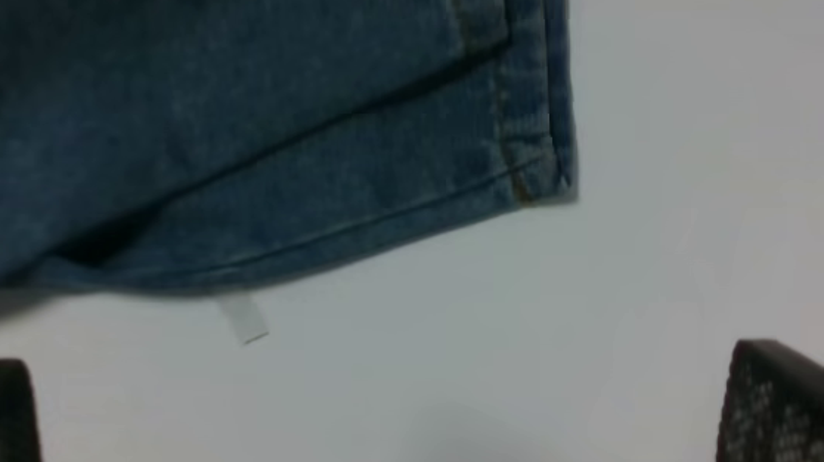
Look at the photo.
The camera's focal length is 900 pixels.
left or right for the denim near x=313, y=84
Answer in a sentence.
In this image, the denim near x=313, y=84 sits on the gripper's left.
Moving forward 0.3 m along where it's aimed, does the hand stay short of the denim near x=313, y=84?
No.
